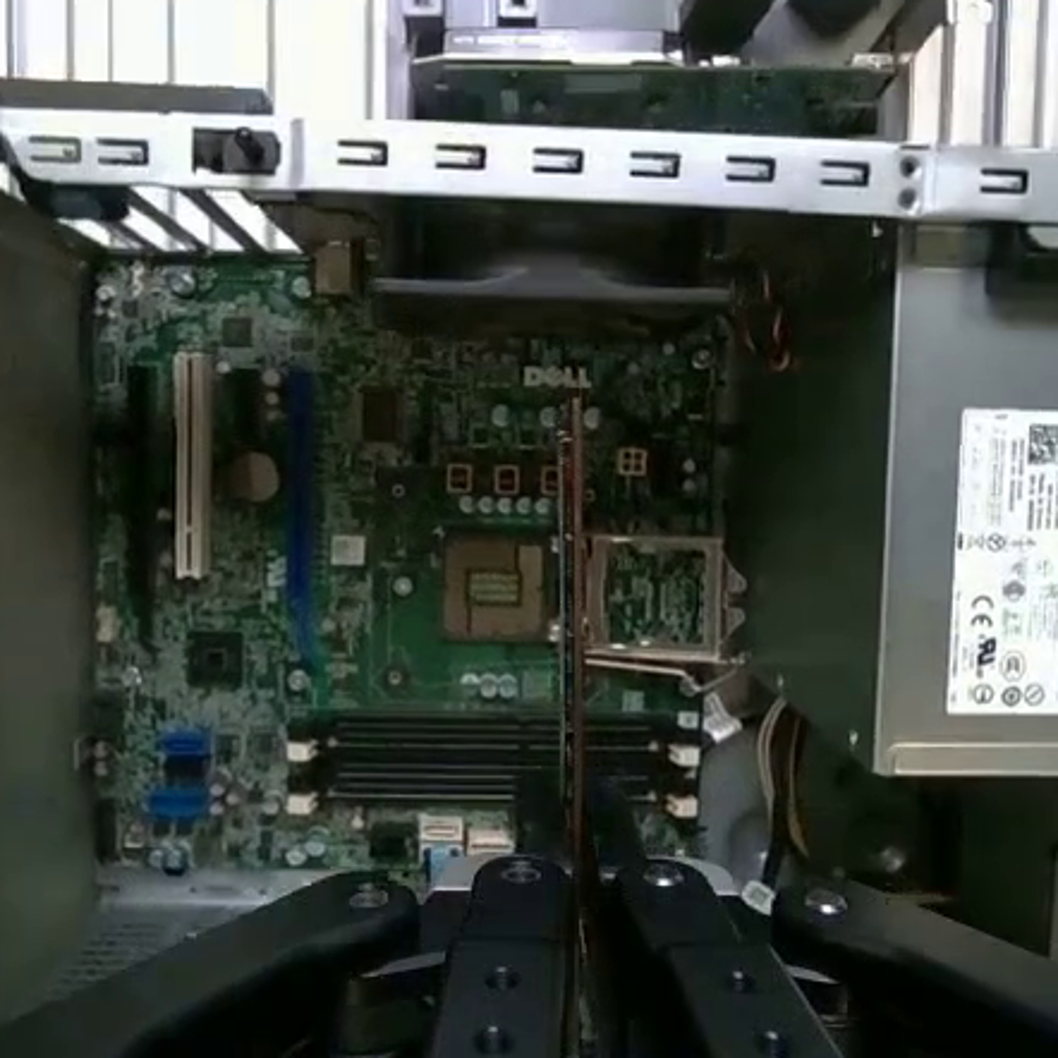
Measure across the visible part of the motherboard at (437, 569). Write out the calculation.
Physical span: about 24.8 cm
Opposite edges: (96, 563), (732, 576)
Span in the image = sqrt((732 - 96)^2 + (576 - 563)^2) = 636 px
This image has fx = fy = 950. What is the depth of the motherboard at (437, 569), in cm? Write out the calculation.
Depth = focal length * physical span / span in the image = 950 * 24.8 / 636 = 37.0 cm
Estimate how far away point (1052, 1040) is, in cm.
8.0
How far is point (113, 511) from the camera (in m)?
0.372
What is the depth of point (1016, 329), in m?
0.235
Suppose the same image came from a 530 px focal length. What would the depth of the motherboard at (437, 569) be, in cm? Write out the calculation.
Depth = focal length * physical span / span in the image = 530 * 24.8 / 636 = 20.7 cm
